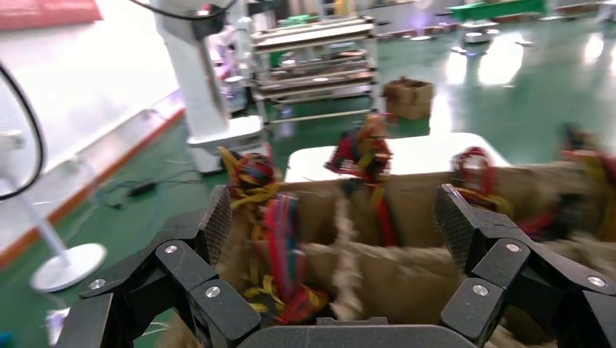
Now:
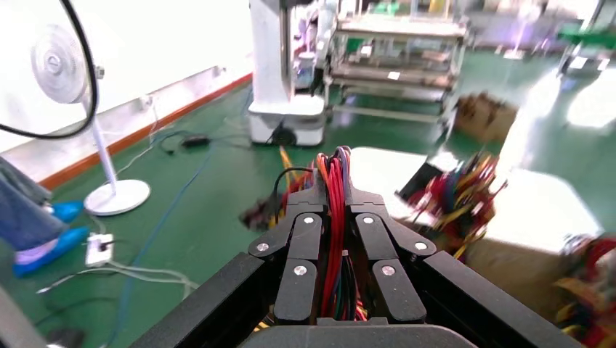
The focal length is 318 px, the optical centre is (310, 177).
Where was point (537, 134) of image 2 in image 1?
[457, 101]
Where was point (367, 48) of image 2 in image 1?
[289, 59]
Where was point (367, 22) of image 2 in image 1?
[282, 35]
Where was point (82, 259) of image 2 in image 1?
[45, 342]
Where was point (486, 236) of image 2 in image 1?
[392, 173]
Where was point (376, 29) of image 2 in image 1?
[292, 40]
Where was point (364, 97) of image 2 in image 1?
[298, 105]
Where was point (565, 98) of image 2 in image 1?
[472, 64]
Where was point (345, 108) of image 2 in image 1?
[283, 119]
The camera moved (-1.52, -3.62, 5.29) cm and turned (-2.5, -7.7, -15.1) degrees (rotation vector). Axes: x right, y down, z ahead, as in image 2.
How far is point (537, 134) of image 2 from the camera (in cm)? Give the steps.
Same point in image 1: (457, 101)
Lens distortion: small
Corrected for the turn = (457, 101) rotated by (2.5, 7.7, 15.1) degrees = (532, 130)
Disparity in x = 532 - 537 = -5 px, too small to triangulate
Estimated depth ≈ 303.0 cm
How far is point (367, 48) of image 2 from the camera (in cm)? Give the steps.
Same point in image 1: (289, 59)
Lens distortion: small
Corrected for the turn = (289, 59) rotated by (2.5, 7.7, 15.1) degrees = (365, 46)
Disparity in x = 365 - 367 = -2 px, too small to triangulate
Estimated depth ≈ 380.9 cm
